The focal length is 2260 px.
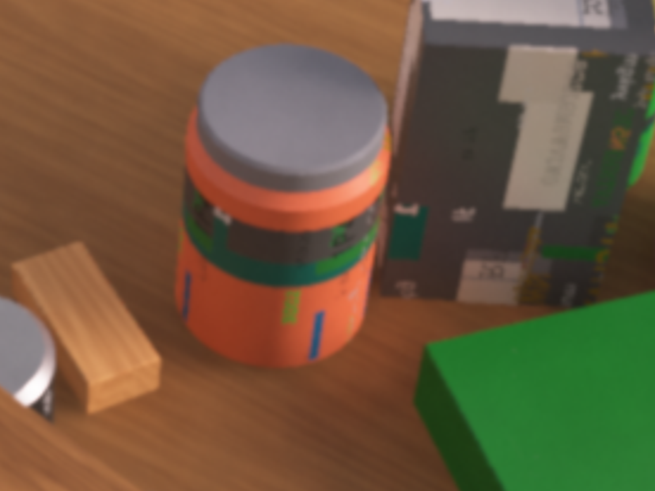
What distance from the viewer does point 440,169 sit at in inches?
40.01

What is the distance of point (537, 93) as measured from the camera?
98.4 cm

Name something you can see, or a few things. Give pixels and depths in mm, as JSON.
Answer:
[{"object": "box", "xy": [516, 126], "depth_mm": 998}]

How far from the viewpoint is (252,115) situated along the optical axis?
0.969 m

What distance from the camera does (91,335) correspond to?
1016 mm
